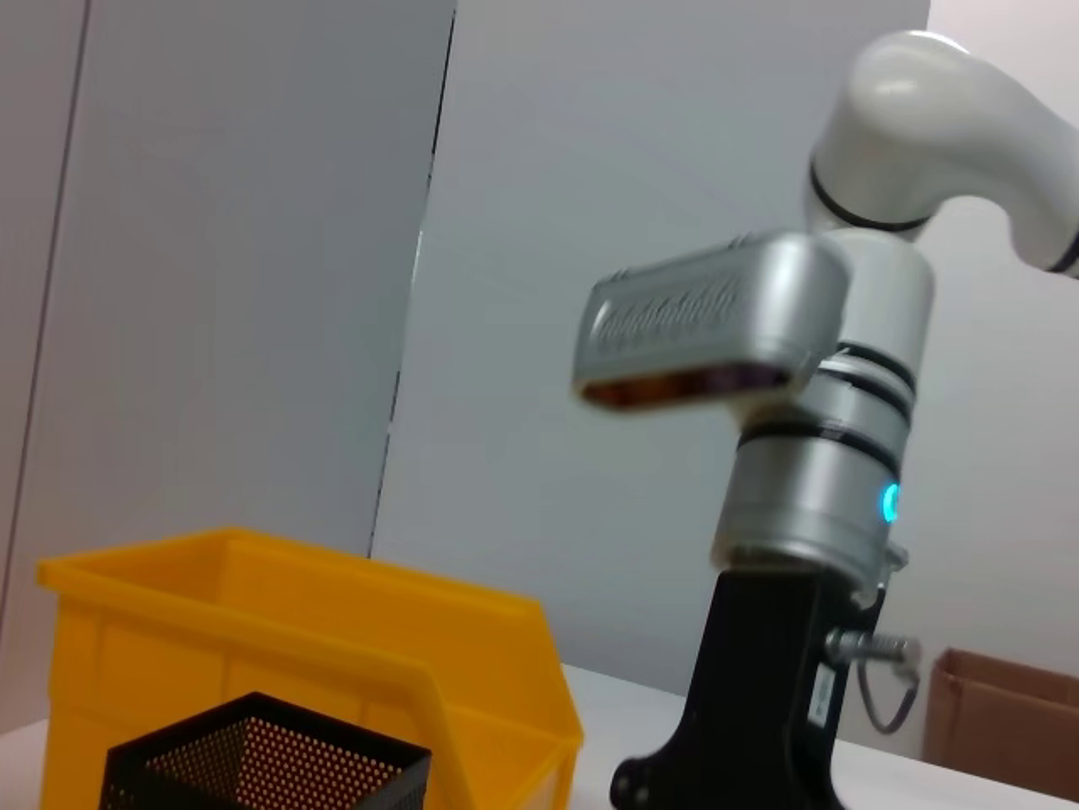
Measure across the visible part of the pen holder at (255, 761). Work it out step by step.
Physical size ≈ 9.7 cm
Edges: (108, 751), (429, 751)
Size in pixels = 429 - 108 = 321 px
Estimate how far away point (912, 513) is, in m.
2.546
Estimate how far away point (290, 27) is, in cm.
68.4
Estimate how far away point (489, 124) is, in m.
0.905
